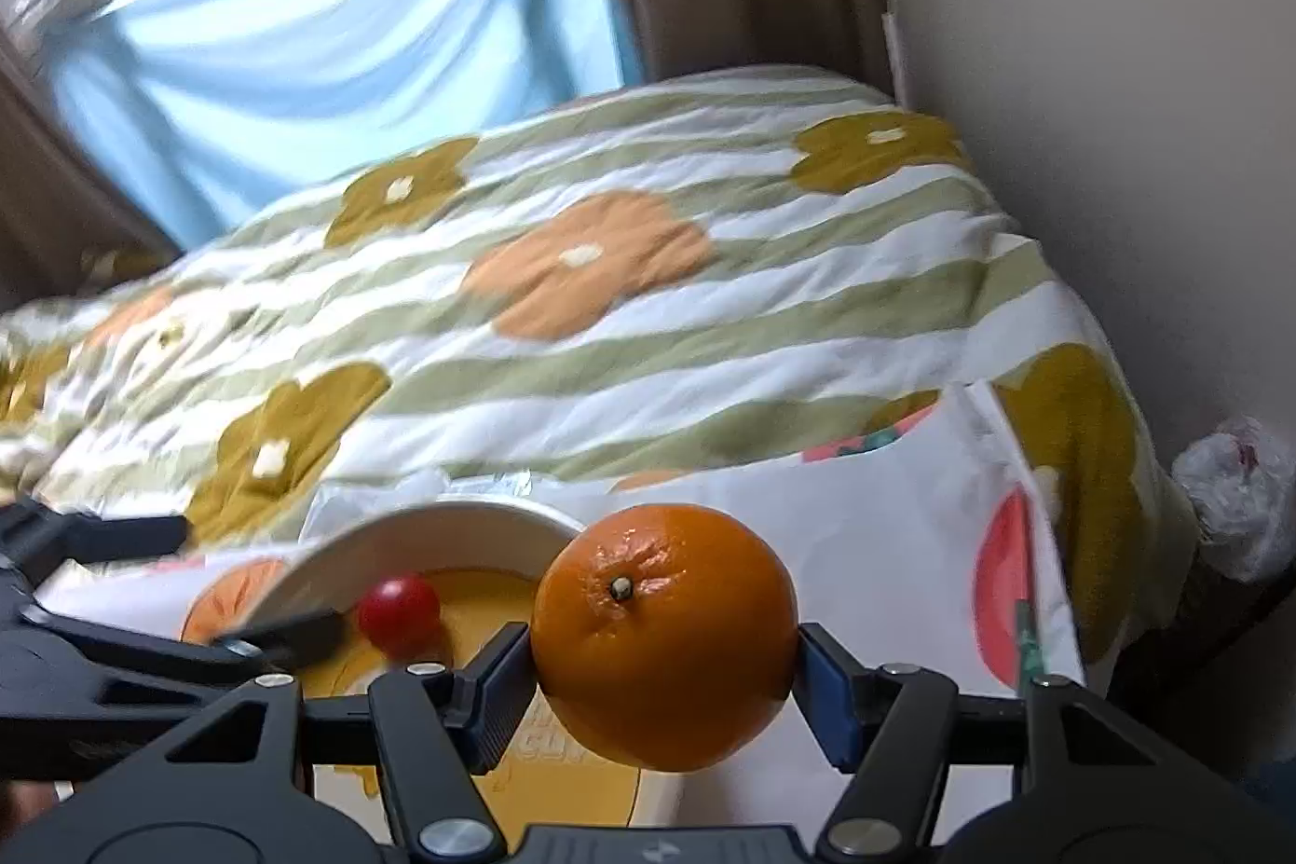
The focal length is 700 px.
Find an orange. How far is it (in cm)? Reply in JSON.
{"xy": [661, 634], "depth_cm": 11.6}
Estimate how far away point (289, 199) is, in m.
1.108
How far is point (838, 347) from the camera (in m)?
0.579
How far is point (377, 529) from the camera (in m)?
0.274
